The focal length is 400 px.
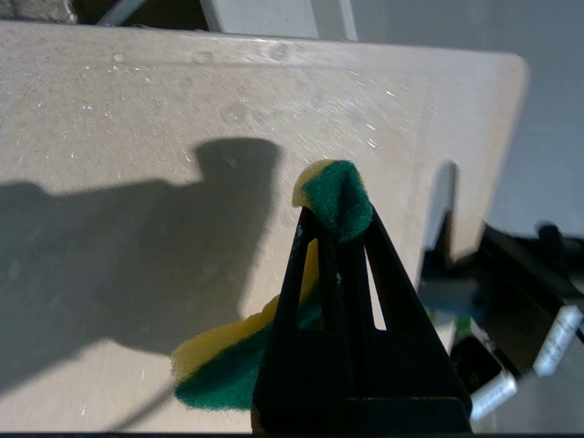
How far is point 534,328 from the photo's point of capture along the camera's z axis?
0.714 ft

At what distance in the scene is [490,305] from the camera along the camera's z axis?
24.5cm

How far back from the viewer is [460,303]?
247mm

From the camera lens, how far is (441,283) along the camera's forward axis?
244mm
